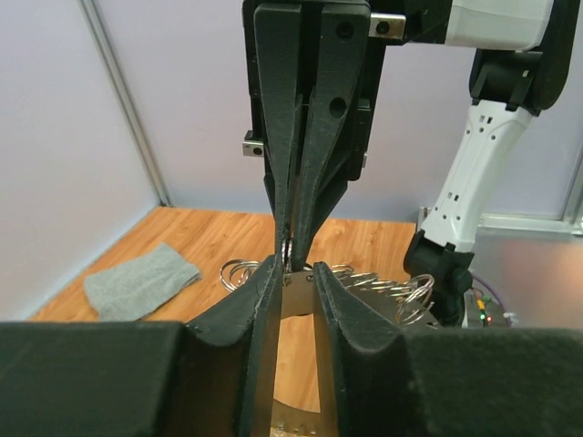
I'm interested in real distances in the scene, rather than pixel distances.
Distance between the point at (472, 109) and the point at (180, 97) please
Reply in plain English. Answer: Roughly 67.6cm in a straight line.
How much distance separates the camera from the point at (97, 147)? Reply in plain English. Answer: It's 85.0cm away.
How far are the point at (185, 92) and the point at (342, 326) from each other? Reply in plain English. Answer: About 89.4cm, straight-line.
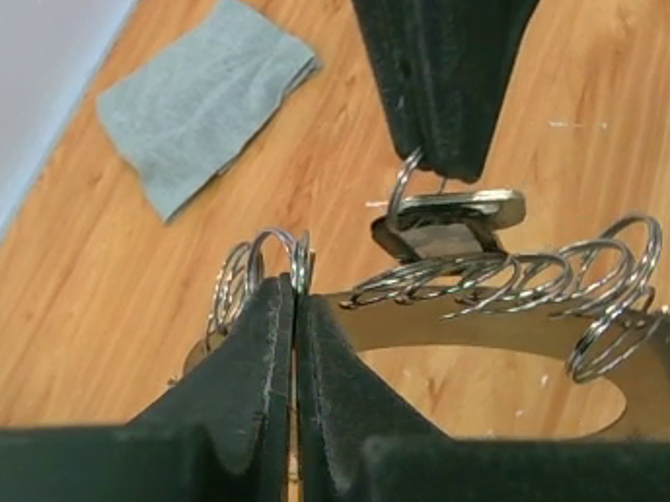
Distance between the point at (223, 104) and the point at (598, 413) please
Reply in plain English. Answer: Roughly 41.6cm in a straight line.
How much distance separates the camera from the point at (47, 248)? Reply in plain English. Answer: It's 73.9cm away.
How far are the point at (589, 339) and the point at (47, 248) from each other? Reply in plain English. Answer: About 66.8cm, straight-line.
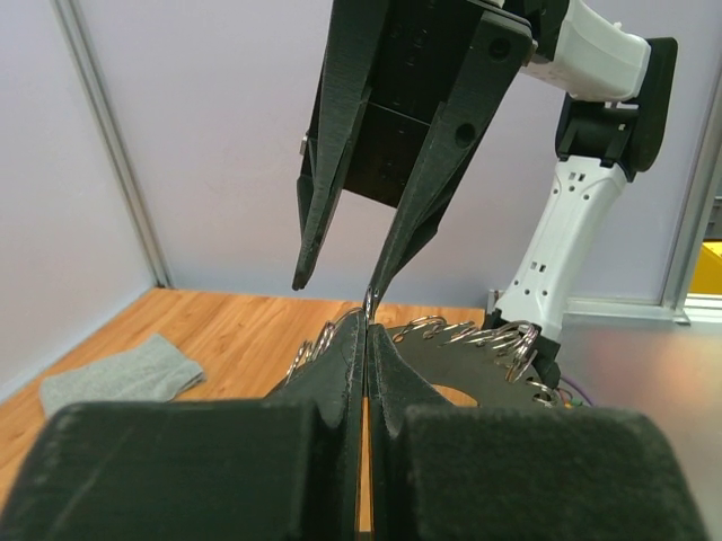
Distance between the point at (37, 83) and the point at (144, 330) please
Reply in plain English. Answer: Roughly 45.6cm in a straight line.
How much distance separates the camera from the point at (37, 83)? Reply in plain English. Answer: It's 73.0cm away.
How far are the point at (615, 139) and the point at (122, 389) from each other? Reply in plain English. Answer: About 71.1cm, straight-line.
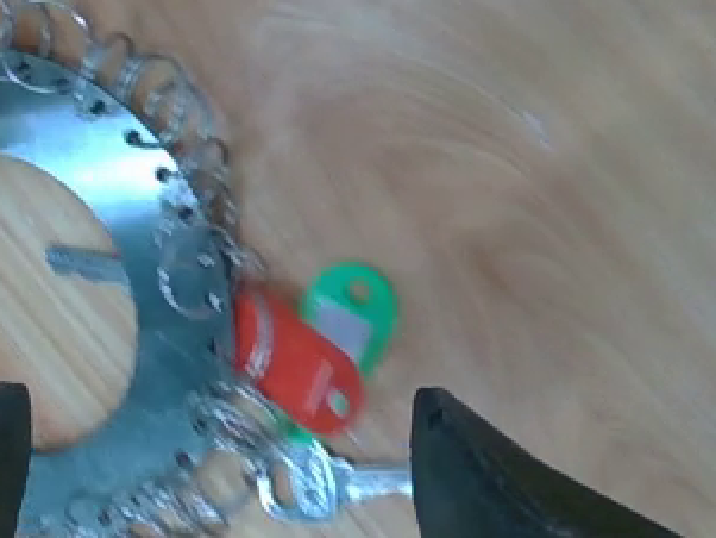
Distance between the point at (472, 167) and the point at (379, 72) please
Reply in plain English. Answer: Roughly 3.0cm in a straight line.
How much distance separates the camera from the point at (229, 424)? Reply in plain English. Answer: It's 23.9cm away.
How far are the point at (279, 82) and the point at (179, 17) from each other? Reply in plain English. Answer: About 2.9cm, straight-line.
